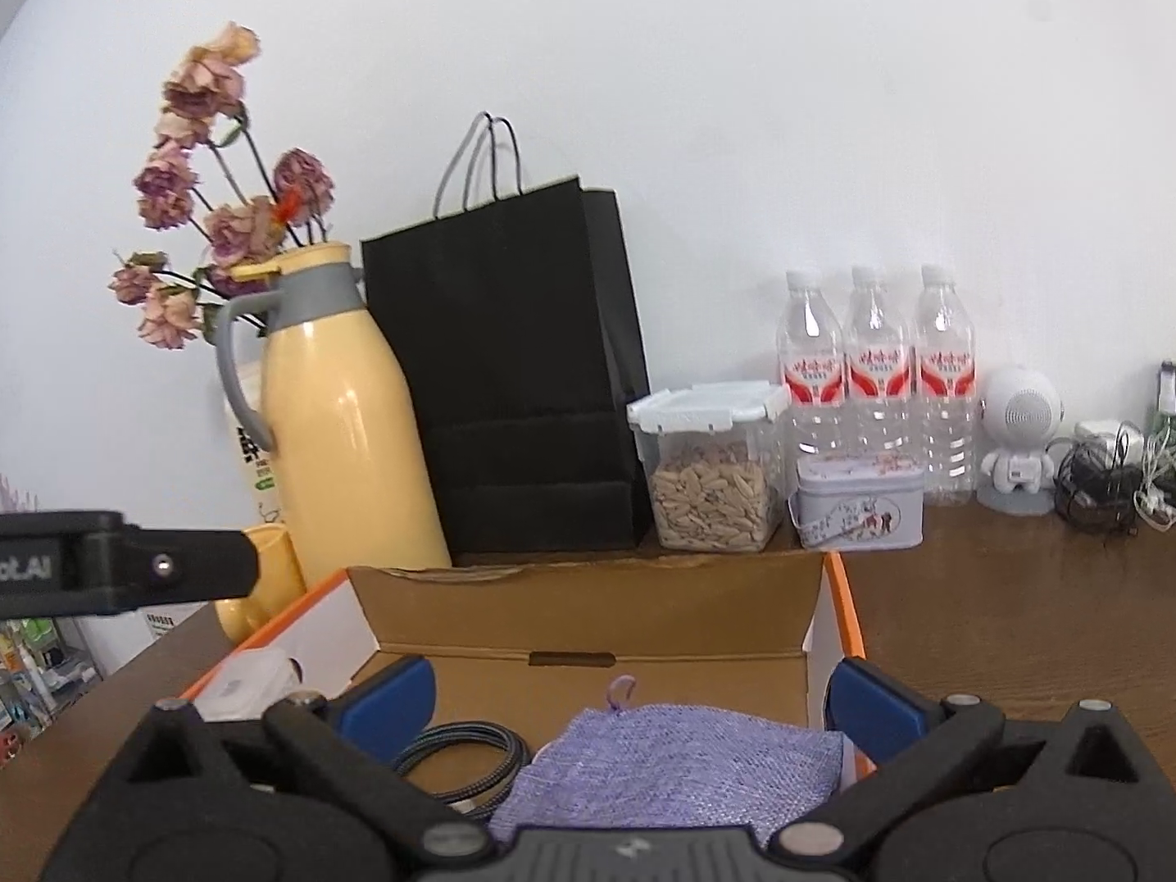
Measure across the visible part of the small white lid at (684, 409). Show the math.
Physical span ≈ 13.4 cm
Edge pixels: (628, 414), (789, 401)
Span in the image = √((789 − 628)² + (414 − 401)²) = 162 px
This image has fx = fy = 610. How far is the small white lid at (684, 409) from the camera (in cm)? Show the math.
Depth = focal length × physical span ÷ span in the image = 610 × 13.4 ÷ 162 = 50.5 cm
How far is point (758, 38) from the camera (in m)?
0.451
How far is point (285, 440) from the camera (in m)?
0.429
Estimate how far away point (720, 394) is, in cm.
51.4
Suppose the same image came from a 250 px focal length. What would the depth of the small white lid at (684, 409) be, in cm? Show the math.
Depth = focal length × physical span ÷ span in the image = 250 × 13.4 ÷ 162 = 20.7 cm
